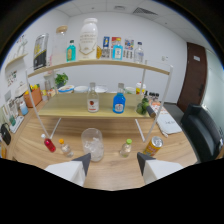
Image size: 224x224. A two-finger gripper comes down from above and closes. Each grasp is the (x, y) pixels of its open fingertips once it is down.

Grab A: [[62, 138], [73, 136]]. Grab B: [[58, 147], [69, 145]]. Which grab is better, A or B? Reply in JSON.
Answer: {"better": "B", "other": "misses"}

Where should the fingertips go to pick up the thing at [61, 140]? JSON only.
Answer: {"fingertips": [[61, 151], [67, 140]]}

